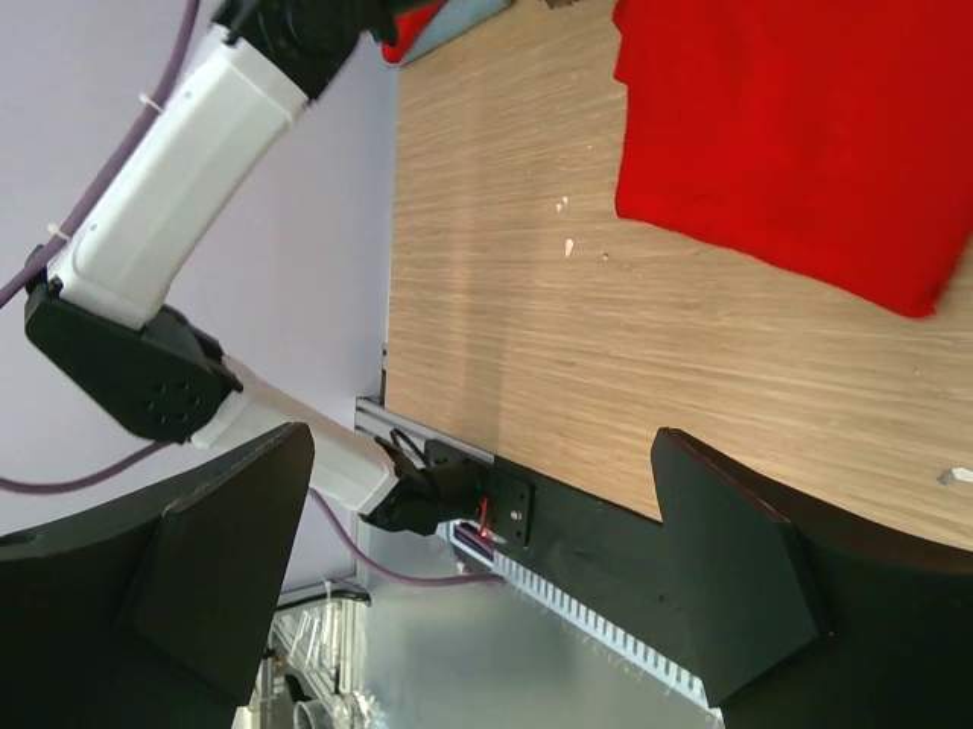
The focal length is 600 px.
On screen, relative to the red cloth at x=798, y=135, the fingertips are lower.
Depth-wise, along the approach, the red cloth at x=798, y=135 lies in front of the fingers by 26.4 centimeters.
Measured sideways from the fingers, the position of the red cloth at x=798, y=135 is 19.5 centimeters right.
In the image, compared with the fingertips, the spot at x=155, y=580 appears lower.
